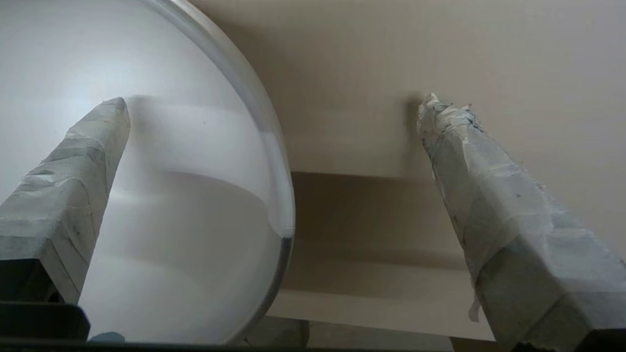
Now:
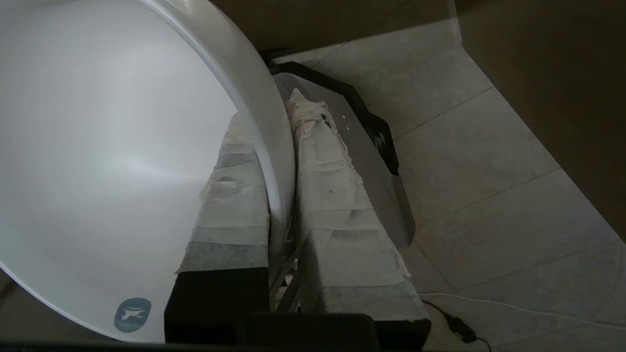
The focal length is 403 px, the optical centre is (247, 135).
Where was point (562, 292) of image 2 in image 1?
out of view
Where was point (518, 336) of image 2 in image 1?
out of view
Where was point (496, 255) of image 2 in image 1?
out of view
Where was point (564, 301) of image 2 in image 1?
out of view
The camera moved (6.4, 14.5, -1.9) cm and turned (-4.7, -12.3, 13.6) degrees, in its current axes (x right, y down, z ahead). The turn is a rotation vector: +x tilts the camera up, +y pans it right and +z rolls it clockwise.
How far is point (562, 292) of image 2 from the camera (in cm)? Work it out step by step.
In image 1: out of view, so can't triangulate
Estimated depth ≈ 142.6 cm
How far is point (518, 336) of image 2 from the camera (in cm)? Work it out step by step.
In image 1: out of view, so can't triangulate
Estimated depth ≈ 158.3 cm
